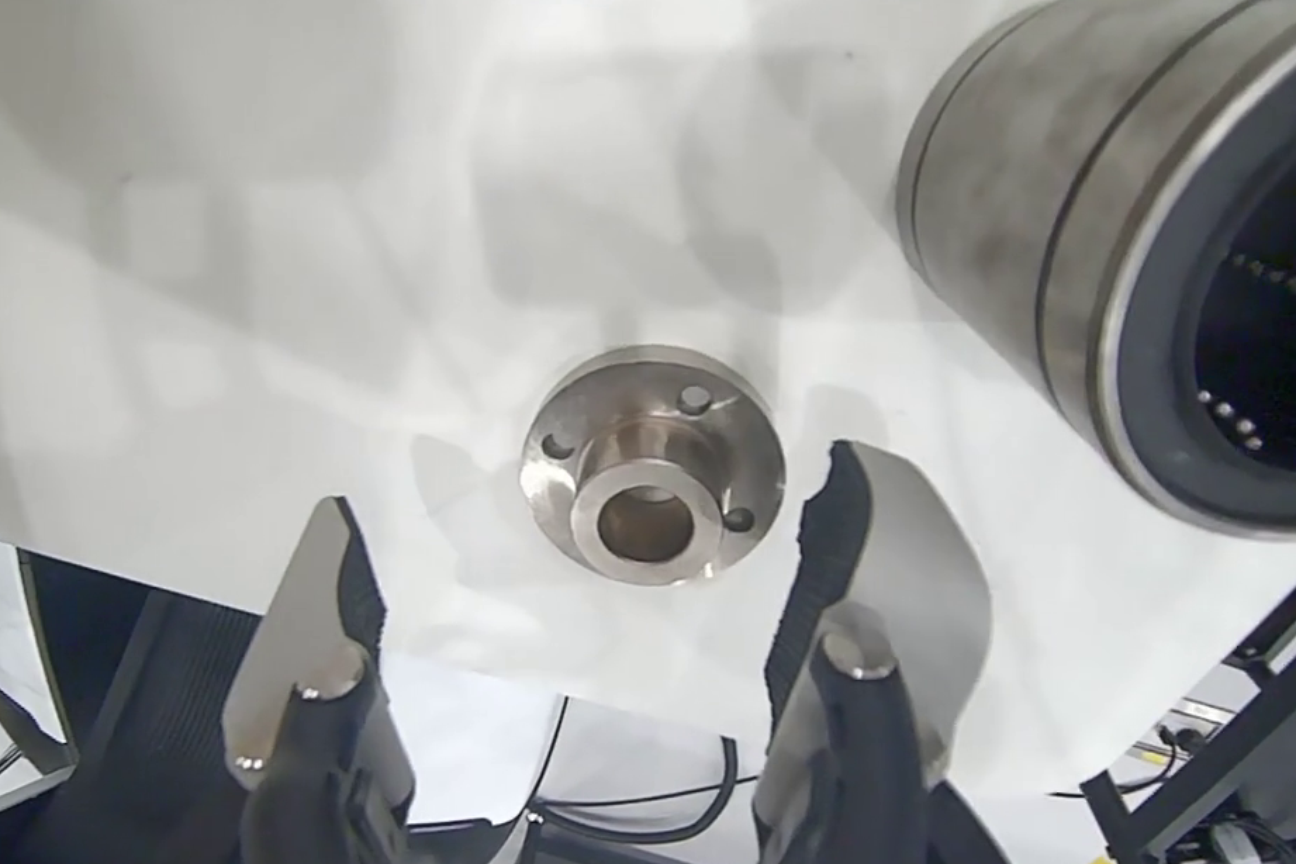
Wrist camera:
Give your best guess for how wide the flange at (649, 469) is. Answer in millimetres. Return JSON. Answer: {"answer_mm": 54}
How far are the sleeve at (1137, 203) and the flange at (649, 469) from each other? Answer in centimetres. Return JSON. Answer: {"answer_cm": 8.3}
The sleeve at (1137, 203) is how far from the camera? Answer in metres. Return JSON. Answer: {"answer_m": 0.050}
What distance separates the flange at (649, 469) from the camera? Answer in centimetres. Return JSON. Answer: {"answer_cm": 12.4}
